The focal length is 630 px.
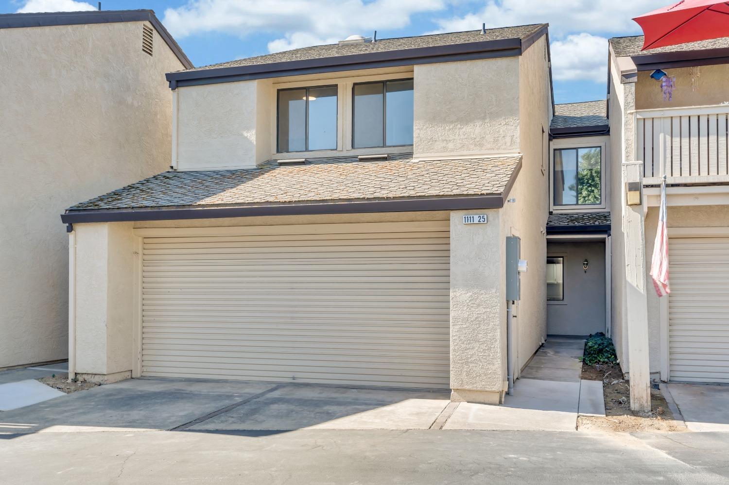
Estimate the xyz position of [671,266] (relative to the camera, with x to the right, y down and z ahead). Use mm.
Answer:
(5370, 417, 11023)

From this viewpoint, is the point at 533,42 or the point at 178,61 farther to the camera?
the point at 178,61

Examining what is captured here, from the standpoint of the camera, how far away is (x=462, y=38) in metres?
14.2

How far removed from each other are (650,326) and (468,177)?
414cm

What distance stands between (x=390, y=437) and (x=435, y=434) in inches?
21.9

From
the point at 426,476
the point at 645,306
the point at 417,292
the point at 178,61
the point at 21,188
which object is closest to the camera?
the point at 426,476

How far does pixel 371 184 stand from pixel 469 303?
2639 mm

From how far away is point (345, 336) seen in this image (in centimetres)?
1071

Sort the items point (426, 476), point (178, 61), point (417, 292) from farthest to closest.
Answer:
point (178, 61)
point (417, 292)
point (426, 476)

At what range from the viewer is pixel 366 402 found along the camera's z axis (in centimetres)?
932

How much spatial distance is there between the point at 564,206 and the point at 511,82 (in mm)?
7215

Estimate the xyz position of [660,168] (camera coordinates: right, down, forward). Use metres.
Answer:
(4.62, -1.16, 9.84)

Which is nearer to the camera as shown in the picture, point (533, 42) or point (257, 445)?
point (257, 445)

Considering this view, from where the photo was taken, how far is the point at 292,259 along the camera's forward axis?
11078 millimetres

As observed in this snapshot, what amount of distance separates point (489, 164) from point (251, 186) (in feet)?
13.9

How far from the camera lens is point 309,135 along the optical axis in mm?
13516

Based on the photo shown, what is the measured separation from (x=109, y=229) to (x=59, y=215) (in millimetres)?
2793

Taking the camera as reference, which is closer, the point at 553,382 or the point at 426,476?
the point at 426,476

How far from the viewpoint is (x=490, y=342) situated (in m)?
9.09

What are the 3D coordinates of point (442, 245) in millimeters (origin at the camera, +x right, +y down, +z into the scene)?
(1257, 55, 10156)

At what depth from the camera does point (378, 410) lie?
8.82 metres

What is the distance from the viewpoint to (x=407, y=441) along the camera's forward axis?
23.7 ft

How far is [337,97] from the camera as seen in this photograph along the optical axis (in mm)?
13344
